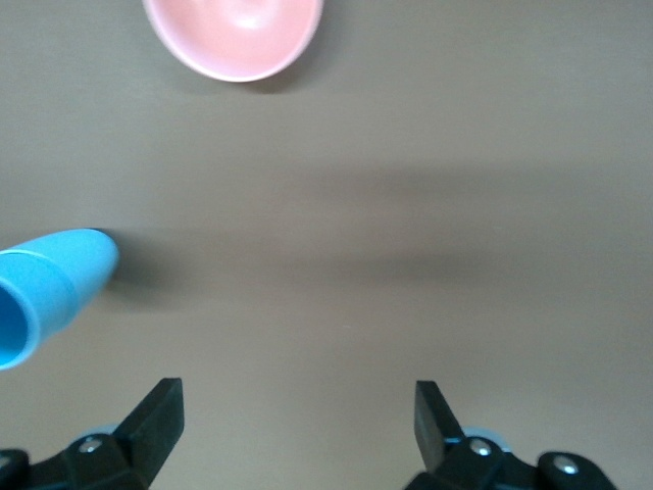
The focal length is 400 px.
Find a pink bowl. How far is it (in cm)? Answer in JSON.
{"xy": [234, 35], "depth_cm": 34.7}
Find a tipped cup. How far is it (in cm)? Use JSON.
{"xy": [52, 290], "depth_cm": 30.3}
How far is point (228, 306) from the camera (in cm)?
44.7
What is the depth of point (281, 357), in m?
0.47
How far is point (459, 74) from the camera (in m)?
0.38
